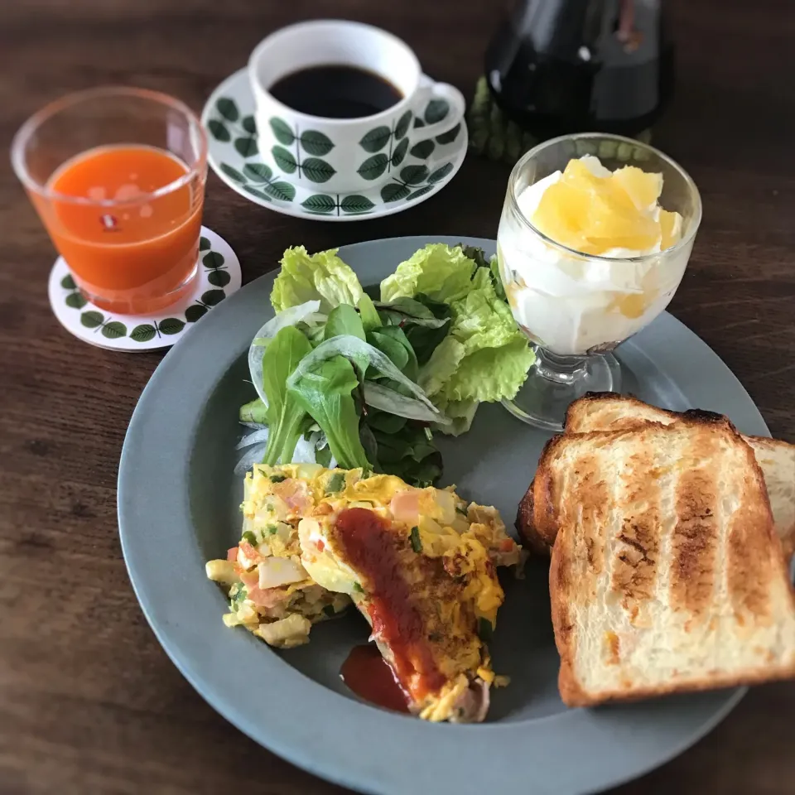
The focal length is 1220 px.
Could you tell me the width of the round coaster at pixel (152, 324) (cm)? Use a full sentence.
From the image, the width of the round coaster at pixel (152, 324) is estimated at 8.6 centimetres.
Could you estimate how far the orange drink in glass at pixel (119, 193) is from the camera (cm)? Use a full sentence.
The camera sees the orange drink in glass at pixel (119, 193) at a depth of 57.7 centimetres.
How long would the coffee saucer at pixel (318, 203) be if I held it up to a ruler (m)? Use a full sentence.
From one end to the other, the coffee saucer at pixel (318, 203) is roughly 0.121 metres.
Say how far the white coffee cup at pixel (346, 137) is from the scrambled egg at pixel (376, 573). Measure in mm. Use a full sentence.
The white coffee cup at pixel (346, 137) and the scrambled egg at pixel (376, 573) are 226 millimetres apart.
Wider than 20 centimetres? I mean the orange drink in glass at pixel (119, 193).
no
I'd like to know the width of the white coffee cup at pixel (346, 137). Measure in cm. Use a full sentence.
The span of the white coffee cup at pixel (346, 137) from edge to edge is 8.4 centimetres.
